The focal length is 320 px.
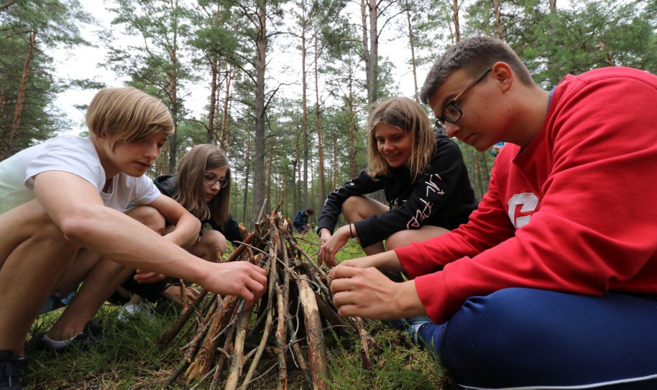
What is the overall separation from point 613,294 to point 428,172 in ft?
5.58

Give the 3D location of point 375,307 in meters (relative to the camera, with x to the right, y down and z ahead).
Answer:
(0.17, 0.41, 1.16)

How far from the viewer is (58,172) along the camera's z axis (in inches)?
57.5

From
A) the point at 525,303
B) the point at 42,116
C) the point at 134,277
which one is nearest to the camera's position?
the point at 525,303

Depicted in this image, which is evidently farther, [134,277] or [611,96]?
[134,277]

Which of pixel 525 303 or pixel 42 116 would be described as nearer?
pixel 525 303

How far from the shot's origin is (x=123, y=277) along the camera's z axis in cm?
219

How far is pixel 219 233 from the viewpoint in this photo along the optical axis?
10.0 ft

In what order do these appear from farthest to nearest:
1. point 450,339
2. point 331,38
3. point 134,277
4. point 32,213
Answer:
point 331,38 → point 134,277 → point 32,213 → point 450,339

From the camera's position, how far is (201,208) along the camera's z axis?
2996 mm

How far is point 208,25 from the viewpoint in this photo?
32.3ft

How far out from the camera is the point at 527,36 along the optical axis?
30.0 feet

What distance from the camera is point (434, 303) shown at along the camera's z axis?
1.08 metres

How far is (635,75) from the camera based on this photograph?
104cm

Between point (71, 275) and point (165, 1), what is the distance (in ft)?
43.6

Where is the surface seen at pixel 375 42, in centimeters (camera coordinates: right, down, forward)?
(150, -484, 1023)

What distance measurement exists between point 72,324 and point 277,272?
133 cm

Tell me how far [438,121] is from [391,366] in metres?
1.28

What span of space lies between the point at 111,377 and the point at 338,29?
39.3ft

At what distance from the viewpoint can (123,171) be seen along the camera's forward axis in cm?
190

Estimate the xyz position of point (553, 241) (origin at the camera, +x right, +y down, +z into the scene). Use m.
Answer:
(0.65, 0.14, 0.93)

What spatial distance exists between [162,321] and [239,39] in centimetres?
1069

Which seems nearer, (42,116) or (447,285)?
(447,285)
